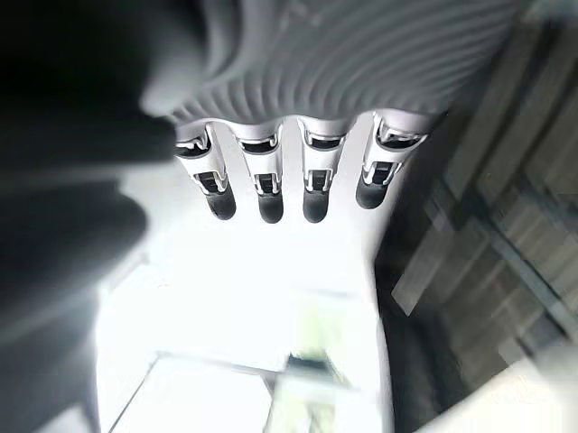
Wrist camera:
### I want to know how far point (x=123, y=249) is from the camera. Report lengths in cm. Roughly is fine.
The depth of point (x=123, y=249) is 7 cm.

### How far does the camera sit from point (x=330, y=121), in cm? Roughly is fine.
Seen from the camera, point (x=330, y=121) lies at a depth of 9 cm.

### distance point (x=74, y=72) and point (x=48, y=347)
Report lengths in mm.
The distance separating point (x=74, y=72) and point (x=48, y=347) is roughly 86 mm.

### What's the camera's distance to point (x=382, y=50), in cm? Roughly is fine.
Point (x=382, y=50) appears at a camera distance of 7 cm.

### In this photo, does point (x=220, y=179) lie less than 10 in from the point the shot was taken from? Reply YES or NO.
YES

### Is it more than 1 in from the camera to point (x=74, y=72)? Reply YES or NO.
YES

